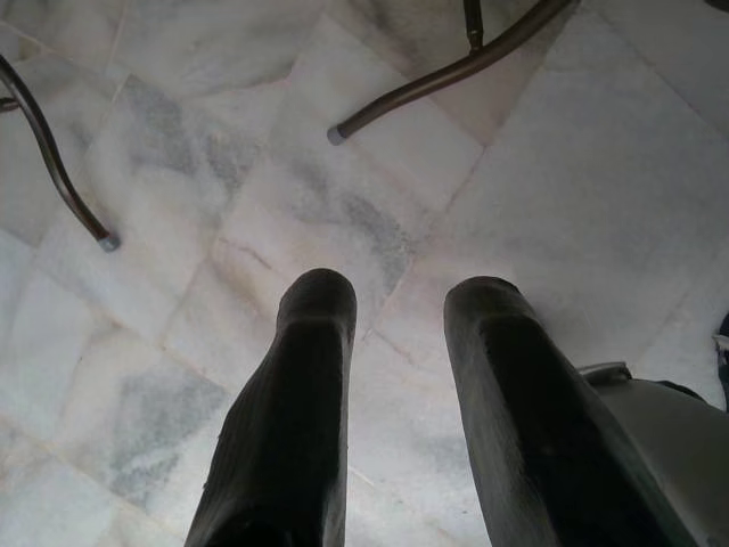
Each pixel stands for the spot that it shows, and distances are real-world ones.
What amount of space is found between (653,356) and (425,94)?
1.440 ft

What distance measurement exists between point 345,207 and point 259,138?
0.572 ft

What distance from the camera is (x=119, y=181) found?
2.424 feet

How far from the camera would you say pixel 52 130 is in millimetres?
760

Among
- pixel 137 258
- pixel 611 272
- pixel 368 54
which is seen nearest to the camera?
pixel 611 272

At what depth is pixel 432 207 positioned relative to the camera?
65.1 cm

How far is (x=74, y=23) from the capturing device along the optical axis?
0.752 m

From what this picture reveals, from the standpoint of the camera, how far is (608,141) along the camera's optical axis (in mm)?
614

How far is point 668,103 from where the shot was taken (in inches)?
23.79

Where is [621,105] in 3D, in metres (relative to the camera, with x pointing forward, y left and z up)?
(0.613, -0.336, 0.226)

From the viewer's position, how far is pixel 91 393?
74.5 cm

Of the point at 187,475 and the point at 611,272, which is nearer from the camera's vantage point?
the point at 611,272

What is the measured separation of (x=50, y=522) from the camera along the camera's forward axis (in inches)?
30.00

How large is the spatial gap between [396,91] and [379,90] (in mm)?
92

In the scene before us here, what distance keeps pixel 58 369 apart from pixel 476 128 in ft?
2.473

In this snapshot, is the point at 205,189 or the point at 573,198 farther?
the point at 205,189

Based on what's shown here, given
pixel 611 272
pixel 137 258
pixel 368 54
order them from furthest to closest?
pixel 137 258
pixel 368 54
pixel 611 272

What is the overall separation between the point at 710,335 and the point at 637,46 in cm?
38.7

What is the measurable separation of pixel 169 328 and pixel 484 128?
55.4cm

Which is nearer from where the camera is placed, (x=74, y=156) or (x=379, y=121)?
(x=379, y=121)

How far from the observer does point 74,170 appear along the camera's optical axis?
29.79 inches

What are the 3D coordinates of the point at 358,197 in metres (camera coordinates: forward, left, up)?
(0.671, 0.014, 0.112)

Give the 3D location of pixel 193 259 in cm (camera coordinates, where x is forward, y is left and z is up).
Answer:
(71.4, 26.8, 2.5)
